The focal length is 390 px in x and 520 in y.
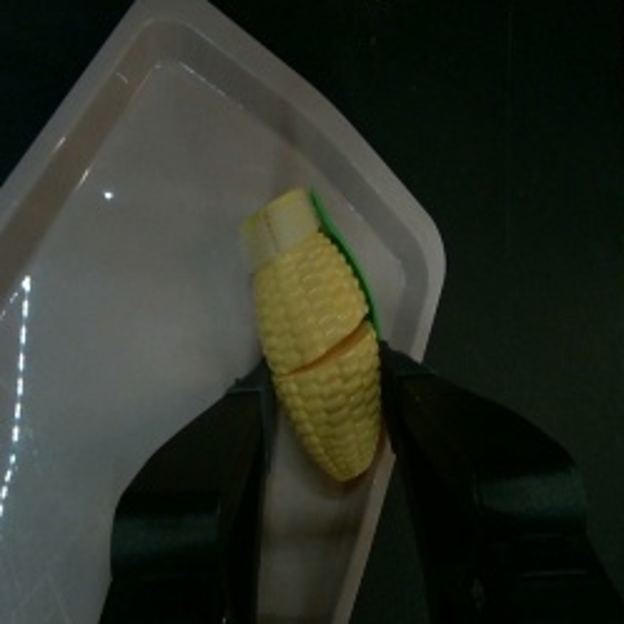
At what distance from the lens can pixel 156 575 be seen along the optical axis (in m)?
0.069

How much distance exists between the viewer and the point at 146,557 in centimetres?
6.8

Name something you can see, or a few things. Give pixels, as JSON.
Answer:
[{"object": "corn", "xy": [322, 367]}, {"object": "pale pink tray", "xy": [146, 171]}]

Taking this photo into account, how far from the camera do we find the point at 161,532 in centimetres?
6.9

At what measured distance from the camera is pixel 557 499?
71 millimetres

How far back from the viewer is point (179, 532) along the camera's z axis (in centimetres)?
6.9
